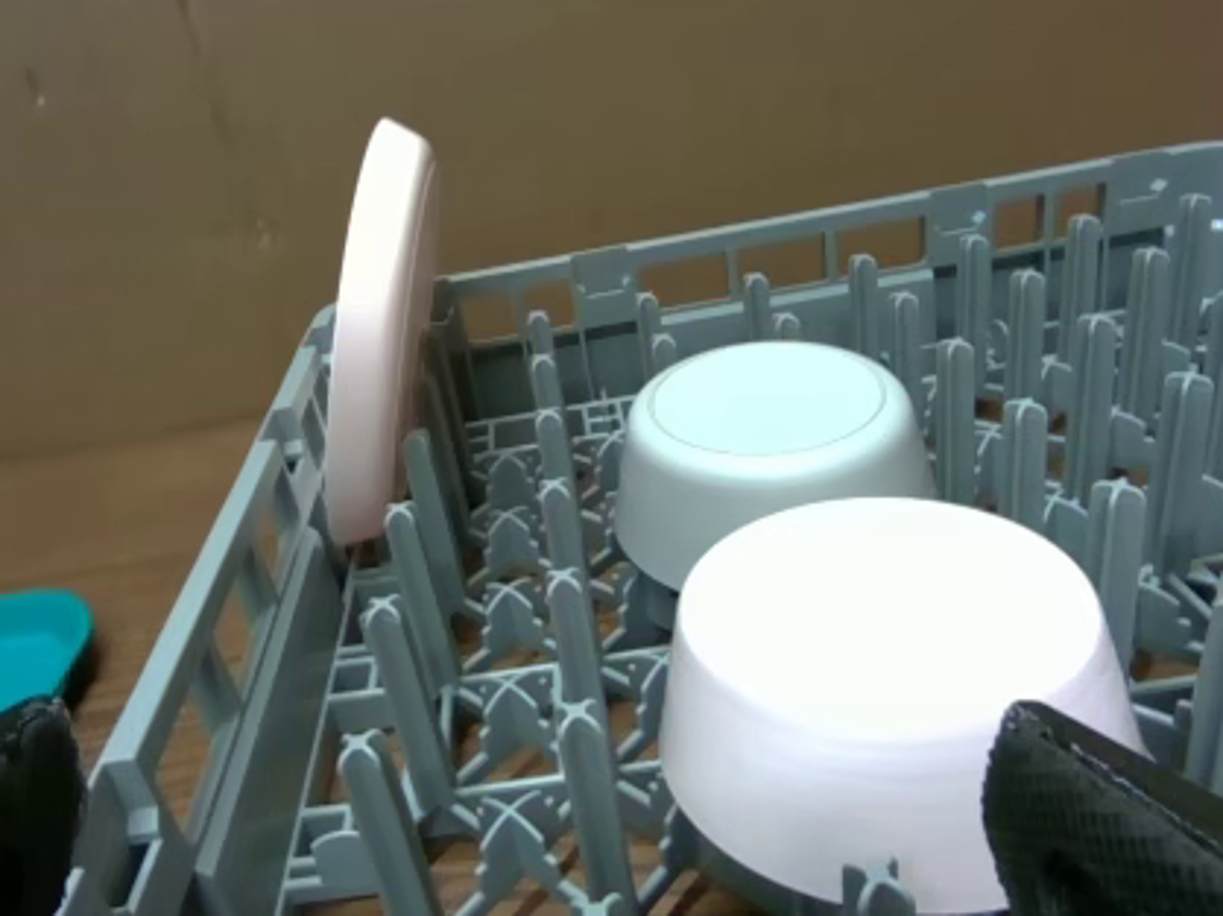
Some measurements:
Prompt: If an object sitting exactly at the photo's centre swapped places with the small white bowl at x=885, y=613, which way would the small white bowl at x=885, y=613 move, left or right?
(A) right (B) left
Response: B

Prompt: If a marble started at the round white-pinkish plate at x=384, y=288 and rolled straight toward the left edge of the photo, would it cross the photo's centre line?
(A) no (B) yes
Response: A

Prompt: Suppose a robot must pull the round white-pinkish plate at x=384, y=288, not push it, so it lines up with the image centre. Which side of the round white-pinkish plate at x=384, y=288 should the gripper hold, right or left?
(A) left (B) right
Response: B

